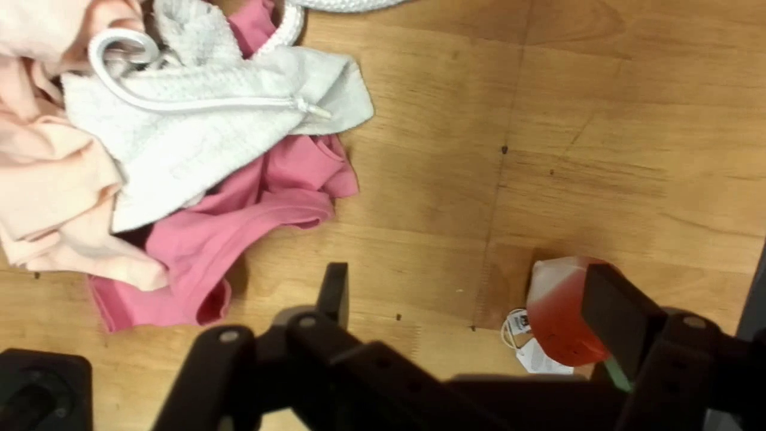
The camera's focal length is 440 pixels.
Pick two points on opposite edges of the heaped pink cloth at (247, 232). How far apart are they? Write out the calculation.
True span ≈ 22.7 cm
Endpoints: (102, 318), (353, 170)
Span in the image = √((353 - 102)² + (318 - 170)²) = 291 px
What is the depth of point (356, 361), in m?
0.092
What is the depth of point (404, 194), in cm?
35.1
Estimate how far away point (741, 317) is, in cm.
39.7
